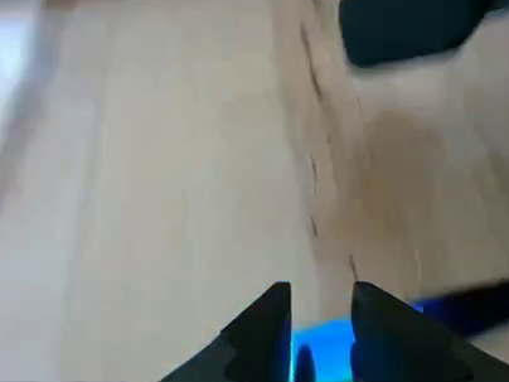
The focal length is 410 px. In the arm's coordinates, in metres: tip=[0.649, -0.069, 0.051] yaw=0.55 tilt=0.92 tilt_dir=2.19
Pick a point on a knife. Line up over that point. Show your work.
Knife: at (320, 348)
Where the gripper would land: (325, 335)
Gap right in the image ≈ -0.002 m
Gap up in the image ≈ -0.005 m
Image right, in the arm's axes = (cos(yaw), sin(yaw)) = (cos(0.55), sin(0.55)) = (0.853, 0.523)
Image up, in the arm's axes = (-sin(yaw), cos(yaw)) = (-0.523, 0.853)
Move = gap right × image right + gap up × image up = -0.002 × (0.853, 0.523) + (-0.005) × (-0.523, 0.853) = (0.001, -0.005) m
Goal = tip + move = (0.649, -0.069) + (0.001, -0.005) = (0.650, -0.074) m
Distance to move = √(0.001² + (-0.005)²) = 0.005 m
Lined up before the move (within 0.02 m)? 0.005 < 0.02, so yes
